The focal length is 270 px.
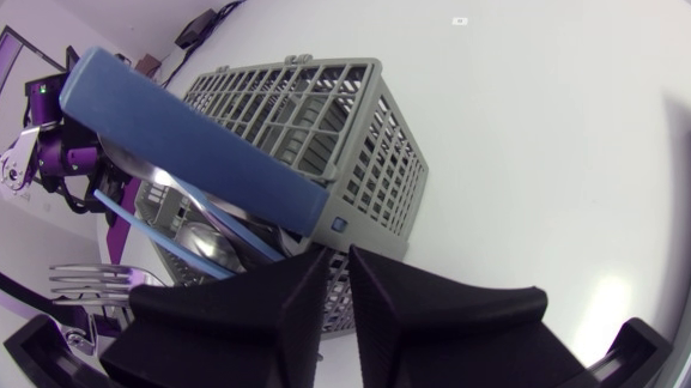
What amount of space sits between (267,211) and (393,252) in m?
0.11

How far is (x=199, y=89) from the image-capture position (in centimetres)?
19.6

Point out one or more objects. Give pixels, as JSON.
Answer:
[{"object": "fork", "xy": [90, 277]}, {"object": "basket", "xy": [328, 134]}]

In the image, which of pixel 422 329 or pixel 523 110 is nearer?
pixel 422 329

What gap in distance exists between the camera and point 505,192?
174 millimetres

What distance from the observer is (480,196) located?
18.3cm

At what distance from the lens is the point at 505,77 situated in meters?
0.20

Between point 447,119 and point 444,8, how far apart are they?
0.17m

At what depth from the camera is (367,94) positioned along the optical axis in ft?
0.36

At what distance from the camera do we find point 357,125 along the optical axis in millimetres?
107

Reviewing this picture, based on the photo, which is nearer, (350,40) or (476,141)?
(476,141)

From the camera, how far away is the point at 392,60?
0.27m

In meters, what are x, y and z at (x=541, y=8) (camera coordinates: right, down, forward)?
(0.228, -0.208, 0.195)

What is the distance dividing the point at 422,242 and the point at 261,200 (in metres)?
0.15

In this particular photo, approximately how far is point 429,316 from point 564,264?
0.550 ft

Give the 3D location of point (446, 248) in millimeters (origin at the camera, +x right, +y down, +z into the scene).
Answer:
(72, 40, 184)

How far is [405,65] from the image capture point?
0.853 feet

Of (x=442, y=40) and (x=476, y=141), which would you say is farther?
(x=442, y=40)
